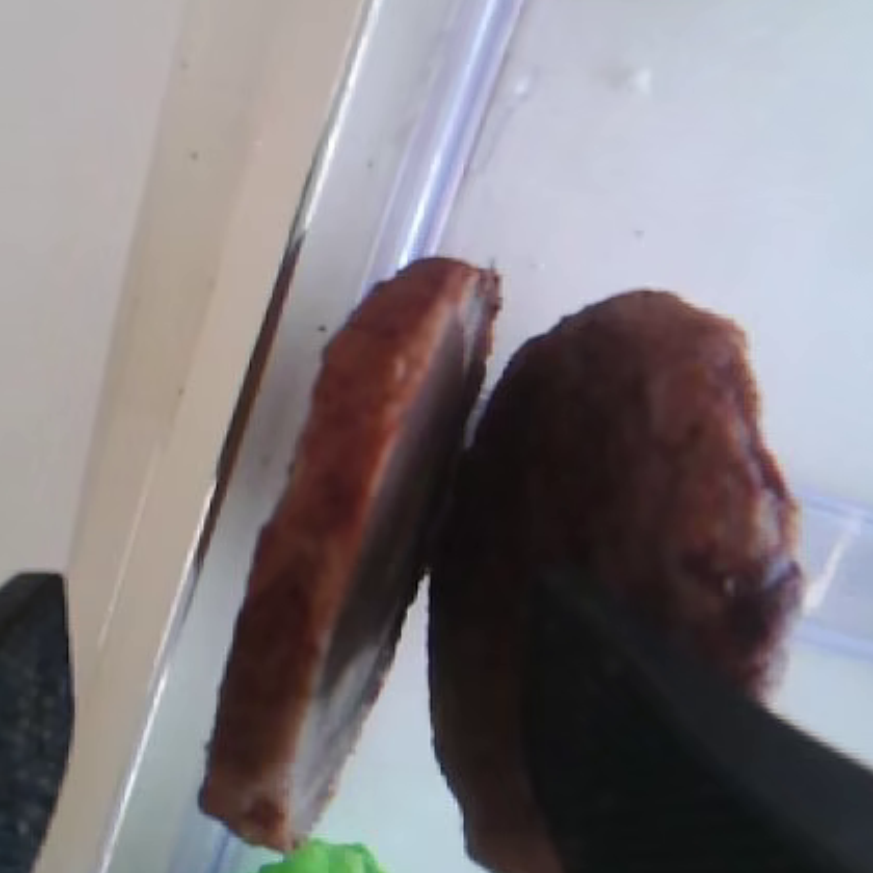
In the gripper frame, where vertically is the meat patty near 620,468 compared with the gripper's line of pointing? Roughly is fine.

15 mm up.

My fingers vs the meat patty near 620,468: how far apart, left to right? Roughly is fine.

42 mm right.

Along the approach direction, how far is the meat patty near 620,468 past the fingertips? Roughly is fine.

17 mm.

